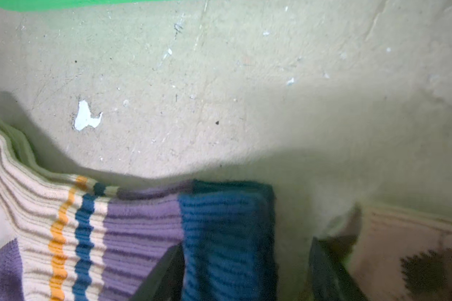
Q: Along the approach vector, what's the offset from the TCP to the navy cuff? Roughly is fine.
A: 7 mm
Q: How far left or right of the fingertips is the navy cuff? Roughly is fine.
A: 9 mm to the left
